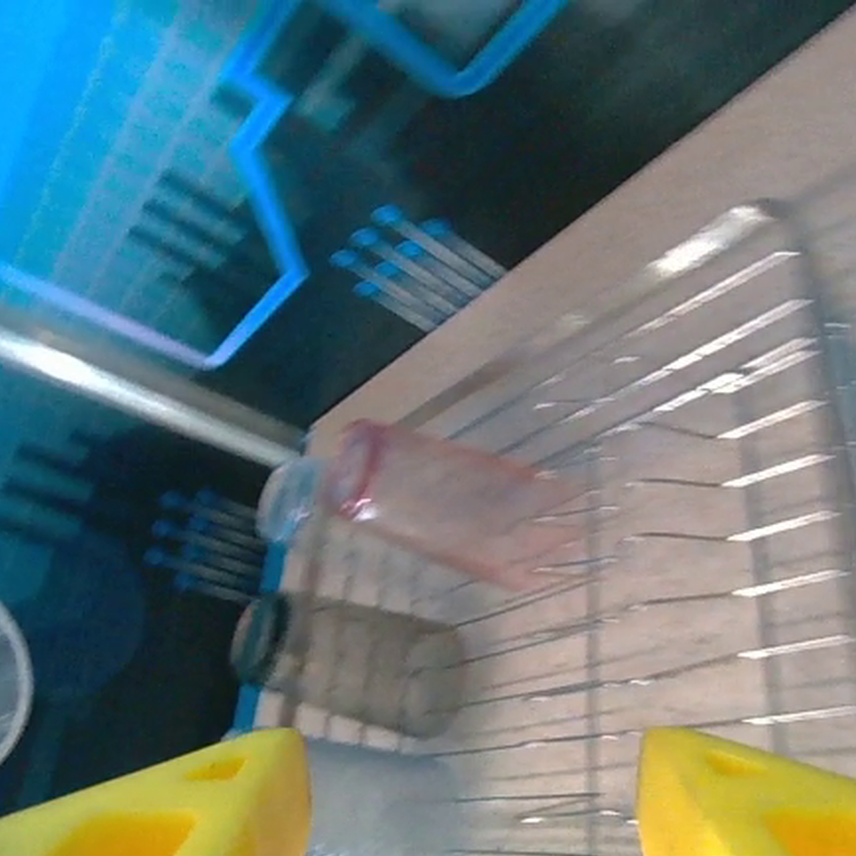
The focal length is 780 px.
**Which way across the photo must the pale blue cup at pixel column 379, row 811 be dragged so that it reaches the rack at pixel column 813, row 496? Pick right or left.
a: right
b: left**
a

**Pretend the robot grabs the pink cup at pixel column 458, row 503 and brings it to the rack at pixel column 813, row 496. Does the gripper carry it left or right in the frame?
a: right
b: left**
a

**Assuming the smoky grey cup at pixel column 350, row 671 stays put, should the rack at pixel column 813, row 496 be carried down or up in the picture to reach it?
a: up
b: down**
b

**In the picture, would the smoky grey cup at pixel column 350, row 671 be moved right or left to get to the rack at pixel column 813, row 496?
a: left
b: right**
b

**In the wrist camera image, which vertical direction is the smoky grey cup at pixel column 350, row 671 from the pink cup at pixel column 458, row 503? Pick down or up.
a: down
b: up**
a

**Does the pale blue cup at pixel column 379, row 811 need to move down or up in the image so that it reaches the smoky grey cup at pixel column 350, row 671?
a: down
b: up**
b

